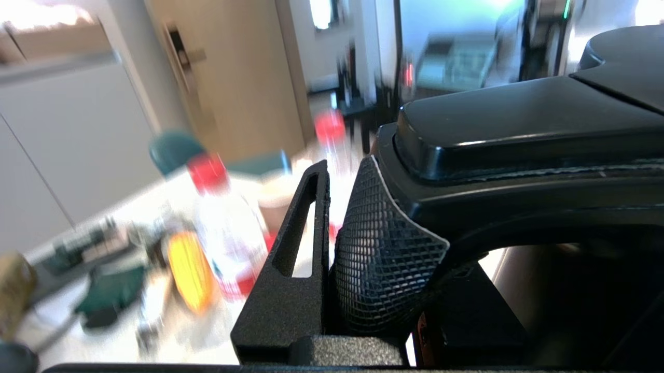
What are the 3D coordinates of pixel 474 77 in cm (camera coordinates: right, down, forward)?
(51.8, -42.0, 124.1)

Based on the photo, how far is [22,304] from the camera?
47.6cm

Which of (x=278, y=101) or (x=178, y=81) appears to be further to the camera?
(x=278, y=101)

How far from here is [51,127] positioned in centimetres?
156.4

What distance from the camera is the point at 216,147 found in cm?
241.8

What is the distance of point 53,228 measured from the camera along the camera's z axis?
160.4cm

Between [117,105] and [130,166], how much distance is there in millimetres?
334

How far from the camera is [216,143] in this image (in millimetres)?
2408

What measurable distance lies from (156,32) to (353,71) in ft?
4.31

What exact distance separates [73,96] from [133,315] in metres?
1.66

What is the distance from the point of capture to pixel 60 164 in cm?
161.2

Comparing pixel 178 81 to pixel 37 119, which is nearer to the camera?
pixel 37 119

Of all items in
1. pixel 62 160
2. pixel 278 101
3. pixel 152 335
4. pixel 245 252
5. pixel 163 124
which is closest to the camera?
pixel 245 252

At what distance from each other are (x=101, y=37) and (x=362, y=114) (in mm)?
1543

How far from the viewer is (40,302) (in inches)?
19.32

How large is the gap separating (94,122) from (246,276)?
1.83 metres

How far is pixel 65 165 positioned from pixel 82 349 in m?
1.61

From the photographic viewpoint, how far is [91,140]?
171.3 cm

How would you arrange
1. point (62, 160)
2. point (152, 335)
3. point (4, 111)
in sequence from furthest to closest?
1. point (62, 160)
2. point (4, 111)
3. point (152, 335)

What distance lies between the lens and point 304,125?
3212 mm

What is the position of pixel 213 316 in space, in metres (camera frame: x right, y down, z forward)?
(-0.153, 0.160, 0.428)

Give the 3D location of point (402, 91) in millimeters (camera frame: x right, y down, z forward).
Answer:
(200, -289, 981)

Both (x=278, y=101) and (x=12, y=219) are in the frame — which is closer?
(x=12, y=219)
